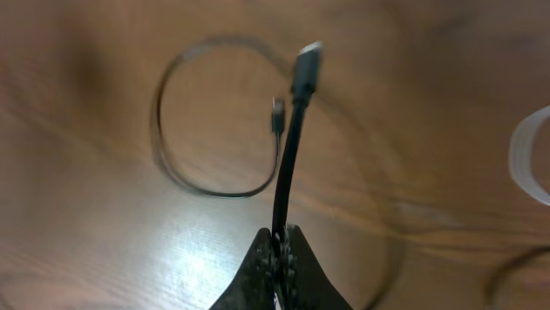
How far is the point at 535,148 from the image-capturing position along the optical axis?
327 mm

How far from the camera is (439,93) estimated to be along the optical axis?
32.9 centimetres

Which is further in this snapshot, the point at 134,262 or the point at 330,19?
the point at 134,262

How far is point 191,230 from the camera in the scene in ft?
1.151

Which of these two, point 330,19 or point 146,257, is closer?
point 330,19

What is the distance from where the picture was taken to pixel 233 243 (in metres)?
0.349

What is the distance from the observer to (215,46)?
1.110ft

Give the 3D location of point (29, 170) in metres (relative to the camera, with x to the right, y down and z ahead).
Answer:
(-0.316, 0.020, 0.357)

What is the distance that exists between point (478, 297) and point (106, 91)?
51.6 cm

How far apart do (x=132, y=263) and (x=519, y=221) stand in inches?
18.56

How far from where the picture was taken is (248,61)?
1.107 ft

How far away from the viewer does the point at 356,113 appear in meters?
0.335

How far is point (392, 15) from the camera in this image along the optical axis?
32.7cm

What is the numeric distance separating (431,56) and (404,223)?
0.199 meters

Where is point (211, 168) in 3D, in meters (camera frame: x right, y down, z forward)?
(-0.078, 0.016, 0.346)

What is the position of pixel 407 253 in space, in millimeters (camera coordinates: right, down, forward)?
(159, 118, 340)

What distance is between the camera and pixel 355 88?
1.094 ft

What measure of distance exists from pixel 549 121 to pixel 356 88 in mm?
223

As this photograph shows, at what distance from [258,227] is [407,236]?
179 mm

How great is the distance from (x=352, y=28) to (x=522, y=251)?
0.330 metres

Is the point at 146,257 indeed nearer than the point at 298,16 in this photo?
No
